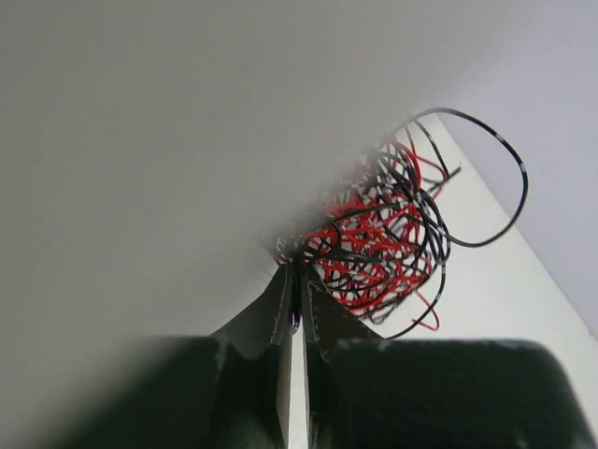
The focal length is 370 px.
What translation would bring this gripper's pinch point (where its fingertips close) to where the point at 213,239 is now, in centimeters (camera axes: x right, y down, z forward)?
(-3.7, -1.3, 1.2)

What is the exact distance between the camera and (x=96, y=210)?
0.456 ft

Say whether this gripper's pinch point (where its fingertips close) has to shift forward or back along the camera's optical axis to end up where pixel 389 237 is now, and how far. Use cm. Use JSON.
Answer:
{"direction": "forward", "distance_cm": 3.9}

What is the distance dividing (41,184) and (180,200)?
1.94 inches

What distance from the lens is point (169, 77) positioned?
15.3 centimetres

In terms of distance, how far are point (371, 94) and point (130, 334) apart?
16.7cm

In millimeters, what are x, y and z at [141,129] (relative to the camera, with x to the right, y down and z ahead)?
(-65, -41, 148)

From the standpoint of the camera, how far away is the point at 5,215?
0.408 ft

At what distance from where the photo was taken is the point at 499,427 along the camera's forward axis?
0.03m

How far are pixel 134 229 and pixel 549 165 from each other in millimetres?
241

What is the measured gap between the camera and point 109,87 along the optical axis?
0.462 feet

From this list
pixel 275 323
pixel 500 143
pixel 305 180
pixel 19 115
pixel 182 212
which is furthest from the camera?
pixel 500 143

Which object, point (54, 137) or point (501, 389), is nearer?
point (501, 389)

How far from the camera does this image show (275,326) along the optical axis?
0.278 feet

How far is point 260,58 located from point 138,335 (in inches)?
5.30

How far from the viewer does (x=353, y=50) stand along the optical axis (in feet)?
0.65

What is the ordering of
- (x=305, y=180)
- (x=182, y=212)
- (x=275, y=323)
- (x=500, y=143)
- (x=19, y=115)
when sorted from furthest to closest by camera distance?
(x=500, y=143) > (x=305, y=180) > (x=182, y=212) > (x=19, y=115) > (x=275, y=323)

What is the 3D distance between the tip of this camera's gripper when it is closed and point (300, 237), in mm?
23

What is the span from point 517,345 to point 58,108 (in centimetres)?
15.6

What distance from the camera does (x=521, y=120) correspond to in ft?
0.72

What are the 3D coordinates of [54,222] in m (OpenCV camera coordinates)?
(-0.090, -0.003, 0.132)

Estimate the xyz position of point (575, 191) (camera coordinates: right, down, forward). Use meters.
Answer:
(0.175, -0.025, 0.232)

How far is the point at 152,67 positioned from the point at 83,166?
0.05m

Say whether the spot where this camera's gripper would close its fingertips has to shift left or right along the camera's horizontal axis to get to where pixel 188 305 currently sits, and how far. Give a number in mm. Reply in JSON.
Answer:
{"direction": "left", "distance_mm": 46}

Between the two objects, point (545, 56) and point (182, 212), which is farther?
point (545, 56)

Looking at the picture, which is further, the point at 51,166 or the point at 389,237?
the point at 389,237

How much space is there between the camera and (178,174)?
15.5 cm
